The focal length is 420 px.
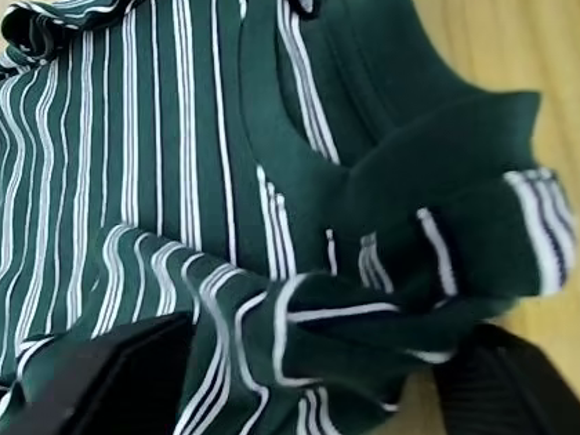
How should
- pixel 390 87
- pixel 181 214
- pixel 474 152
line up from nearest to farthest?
pixel 474 152 < pixel 390 87 < pixel 181 214

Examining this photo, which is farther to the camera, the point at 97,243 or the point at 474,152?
the point at 97,243

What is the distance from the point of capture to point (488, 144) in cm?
7.9

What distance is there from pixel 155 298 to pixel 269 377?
0.242 feet

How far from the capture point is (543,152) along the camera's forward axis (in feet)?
0.379

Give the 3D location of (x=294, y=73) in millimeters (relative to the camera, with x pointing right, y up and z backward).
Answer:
(2, 50, -154)

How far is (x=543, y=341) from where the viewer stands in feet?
0.329

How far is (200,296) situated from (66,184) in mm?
162

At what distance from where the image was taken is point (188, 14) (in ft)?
0.712

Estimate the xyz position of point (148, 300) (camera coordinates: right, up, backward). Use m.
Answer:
(-0.050, -0.029, -0.147)

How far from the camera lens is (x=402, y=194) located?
89mm

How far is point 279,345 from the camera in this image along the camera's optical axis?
0.227 feet

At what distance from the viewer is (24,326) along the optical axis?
228mm

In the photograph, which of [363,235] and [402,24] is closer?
[363,235]

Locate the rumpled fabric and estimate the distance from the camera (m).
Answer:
(311, 329), 0.068 m

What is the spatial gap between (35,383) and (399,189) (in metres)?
0.156

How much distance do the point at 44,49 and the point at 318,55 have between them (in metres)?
0.228

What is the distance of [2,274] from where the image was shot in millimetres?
259
